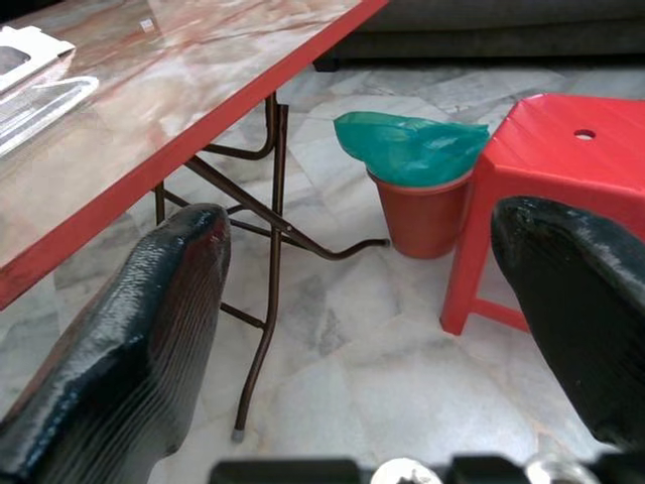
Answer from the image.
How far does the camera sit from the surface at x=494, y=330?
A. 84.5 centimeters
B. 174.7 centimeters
A. 84.5 centimeters
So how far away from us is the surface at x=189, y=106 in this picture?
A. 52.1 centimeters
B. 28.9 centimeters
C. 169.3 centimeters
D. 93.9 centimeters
B. 28.9 centimeters
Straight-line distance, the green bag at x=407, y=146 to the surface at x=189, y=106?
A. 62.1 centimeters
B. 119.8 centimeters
A. 62.1 centimeters
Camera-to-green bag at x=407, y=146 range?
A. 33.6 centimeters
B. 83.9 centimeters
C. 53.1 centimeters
B. 83.9 centimeters
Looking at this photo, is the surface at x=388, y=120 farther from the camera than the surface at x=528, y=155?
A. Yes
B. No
A. Yes
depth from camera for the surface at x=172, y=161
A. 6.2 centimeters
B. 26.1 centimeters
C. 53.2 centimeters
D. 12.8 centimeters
B. 26.1 centimeters
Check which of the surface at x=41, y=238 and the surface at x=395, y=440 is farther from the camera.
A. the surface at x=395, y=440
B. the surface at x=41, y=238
A. the surface at x=395, y=440
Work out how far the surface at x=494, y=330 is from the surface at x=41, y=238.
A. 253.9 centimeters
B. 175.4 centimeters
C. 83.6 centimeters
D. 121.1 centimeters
C. 83.6 centimeters
